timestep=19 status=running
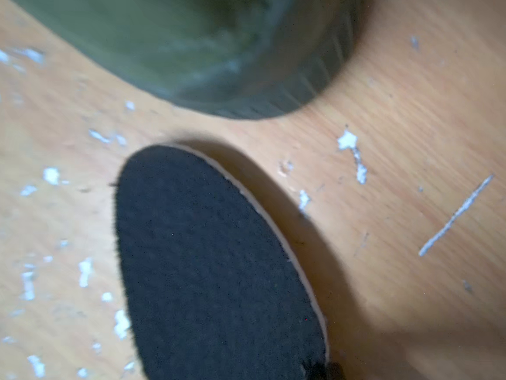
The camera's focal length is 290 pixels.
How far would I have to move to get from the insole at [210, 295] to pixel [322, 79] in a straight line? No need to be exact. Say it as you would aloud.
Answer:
Seven centimetres
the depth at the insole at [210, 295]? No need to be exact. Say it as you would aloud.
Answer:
Ten centimetres
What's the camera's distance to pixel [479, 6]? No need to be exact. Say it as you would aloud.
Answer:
Eight centimetres
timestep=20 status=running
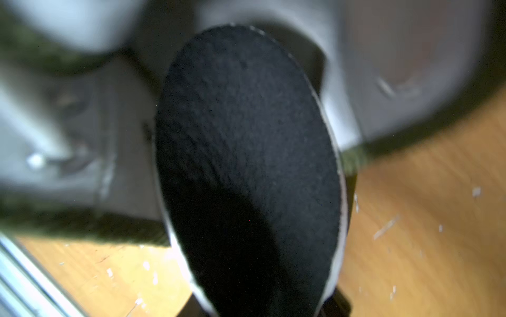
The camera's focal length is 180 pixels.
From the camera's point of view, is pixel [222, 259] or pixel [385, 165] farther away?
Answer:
Pixel [385, 165]
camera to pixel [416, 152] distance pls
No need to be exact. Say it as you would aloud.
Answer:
Seventeen centimetres
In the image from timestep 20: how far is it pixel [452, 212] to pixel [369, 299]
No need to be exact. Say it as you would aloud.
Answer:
Eleven centimetres
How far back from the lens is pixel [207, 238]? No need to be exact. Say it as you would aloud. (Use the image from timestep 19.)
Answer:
Ten centimetres
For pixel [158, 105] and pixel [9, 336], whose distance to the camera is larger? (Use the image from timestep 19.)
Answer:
Pixel [9, 336]
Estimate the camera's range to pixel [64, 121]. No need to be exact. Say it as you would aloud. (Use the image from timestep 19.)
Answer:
Thirteen centimetres
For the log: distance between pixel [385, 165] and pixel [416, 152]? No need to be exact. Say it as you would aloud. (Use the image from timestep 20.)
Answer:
Three centimetres
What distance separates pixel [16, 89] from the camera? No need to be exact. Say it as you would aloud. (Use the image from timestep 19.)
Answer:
Fourteen centimetres
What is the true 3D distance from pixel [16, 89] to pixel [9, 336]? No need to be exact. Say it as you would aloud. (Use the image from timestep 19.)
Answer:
Ten centimetres
